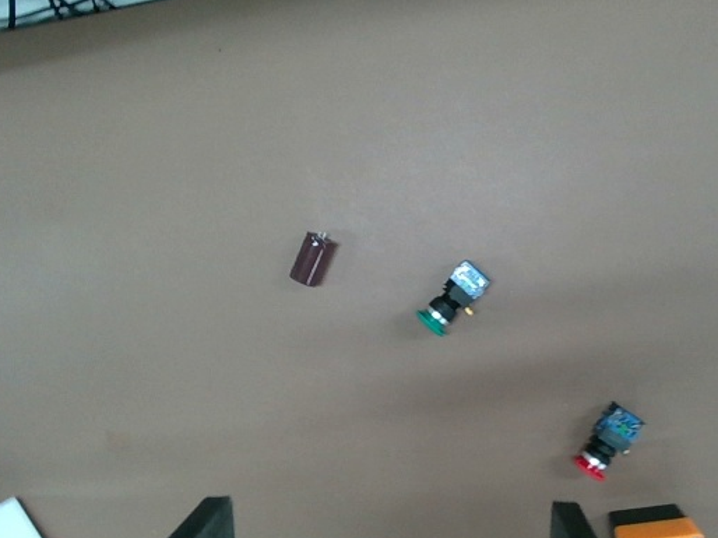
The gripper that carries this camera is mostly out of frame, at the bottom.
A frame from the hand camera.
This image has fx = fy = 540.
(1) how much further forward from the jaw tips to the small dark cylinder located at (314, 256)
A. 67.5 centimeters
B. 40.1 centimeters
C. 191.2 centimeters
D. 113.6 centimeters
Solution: B
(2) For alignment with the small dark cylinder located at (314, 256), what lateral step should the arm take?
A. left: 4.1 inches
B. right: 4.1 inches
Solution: A
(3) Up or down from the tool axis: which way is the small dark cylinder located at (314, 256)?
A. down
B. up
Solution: B
